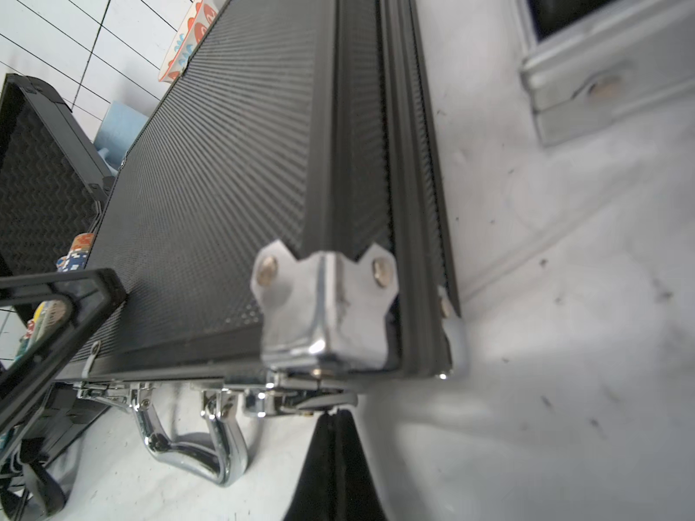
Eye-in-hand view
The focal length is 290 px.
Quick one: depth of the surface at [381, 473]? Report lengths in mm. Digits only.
68
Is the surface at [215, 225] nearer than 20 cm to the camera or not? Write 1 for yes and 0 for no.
1
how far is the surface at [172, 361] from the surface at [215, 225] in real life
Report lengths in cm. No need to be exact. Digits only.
4
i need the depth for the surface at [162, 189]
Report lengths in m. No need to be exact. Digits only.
0.16
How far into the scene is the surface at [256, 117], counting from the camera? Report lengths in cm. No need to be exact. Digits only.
10
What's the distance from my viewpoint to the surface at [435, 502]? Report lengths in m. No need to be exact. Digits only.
0.08
